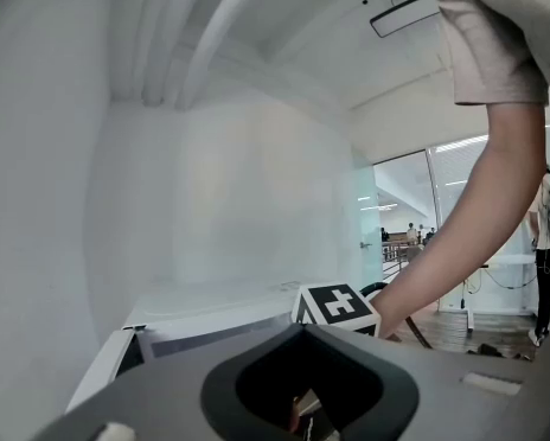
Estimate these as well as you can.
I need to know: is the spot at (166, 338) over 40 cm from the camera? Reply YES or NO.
NO
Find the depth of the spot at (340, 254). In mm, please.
About 1785 mm
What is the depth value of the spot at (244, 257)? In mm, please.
About 1208 mm
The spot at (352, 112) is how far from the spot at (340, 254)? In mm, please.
About 2586 mm
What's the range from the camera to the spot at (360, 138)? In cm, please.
About 269.6 cm
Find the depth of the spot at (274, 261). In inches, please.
About 52.2 in
